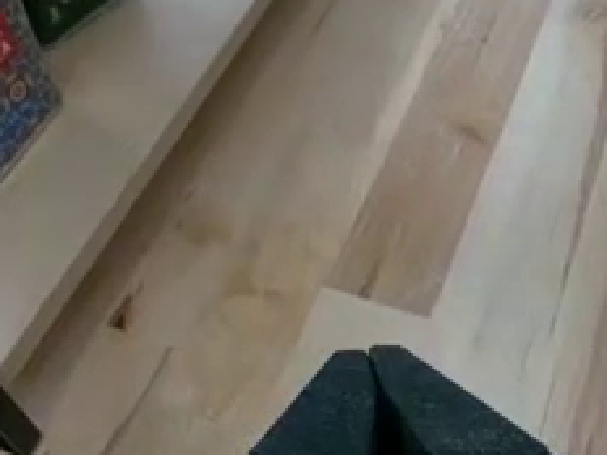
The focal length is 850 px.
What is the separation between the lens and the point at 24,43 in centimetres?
31.7

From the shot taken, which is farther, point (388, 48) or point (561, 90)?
point (388, 48)

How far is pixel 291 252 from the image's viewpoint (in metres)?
0.35

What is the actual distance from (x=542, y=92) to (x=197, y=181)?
16.3 centimetres

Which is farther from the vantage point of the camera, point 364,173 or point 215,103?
point 215,103

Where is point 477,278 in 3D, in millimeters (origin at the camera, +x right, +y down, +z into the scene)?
(68, 20, 334)

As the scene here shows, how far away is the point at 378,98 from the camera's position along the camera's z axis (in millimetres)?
399

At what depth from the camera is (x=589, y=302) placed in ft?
1.06

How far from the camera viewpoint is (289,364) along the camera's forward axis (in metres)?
0.32

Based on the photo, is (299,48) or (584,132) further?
(299,48)

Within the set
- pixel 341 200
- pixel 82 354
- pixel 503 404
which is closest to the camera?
pixel 503 404

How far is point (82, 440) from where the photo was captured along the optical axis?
1.001ft

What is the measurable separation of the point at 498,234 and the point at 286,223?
8.7cm

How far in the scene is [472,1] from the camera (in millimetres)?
436

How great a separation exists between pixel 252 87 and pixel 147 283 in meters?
0.12

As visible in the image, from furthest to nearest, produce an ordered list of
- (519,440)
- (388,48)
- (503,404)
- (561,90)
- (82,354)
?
(388,48) → (561,90) → (82,354) → (503,404) → (519,440)

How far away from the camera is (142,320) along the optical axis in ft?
1.10

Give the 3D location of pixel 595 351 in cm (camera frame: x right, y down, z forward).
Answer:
(10.6, 4.5, 31.1)

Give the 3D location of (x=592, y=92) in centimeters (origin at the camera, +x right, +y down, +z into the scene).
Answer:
(13.2, -6.1, 39.0)

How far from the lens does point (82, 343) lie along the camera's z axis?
33.0 cm

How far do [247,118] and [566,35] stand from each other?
161 millimetres

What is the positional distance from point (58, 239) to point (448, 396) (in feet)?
0.80

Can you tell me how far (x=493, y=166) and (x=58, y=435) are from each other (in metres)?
0.21
